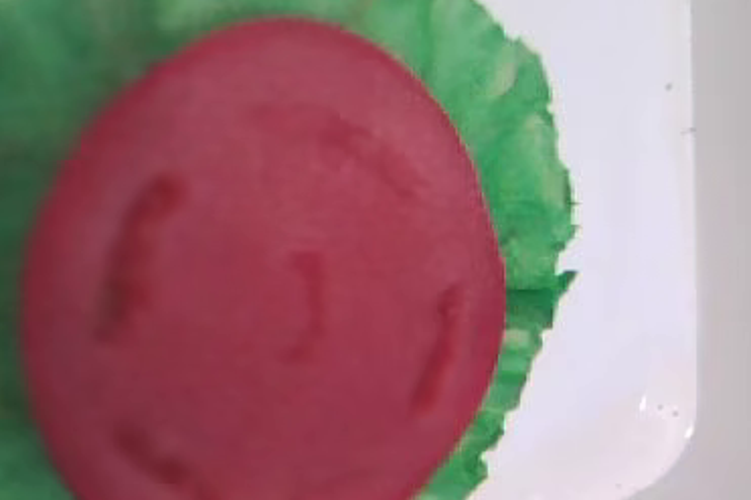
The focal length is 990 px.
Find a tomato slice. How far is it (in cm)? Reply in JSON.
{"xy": [266, 290], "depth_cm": 13.6}
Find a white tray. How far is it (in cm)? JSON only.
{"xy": [666, 13], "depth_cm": 20.1}
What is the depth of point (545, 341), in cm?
21.6
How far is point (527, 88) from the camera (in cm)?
16.5
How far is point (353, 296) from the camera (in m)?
0.142
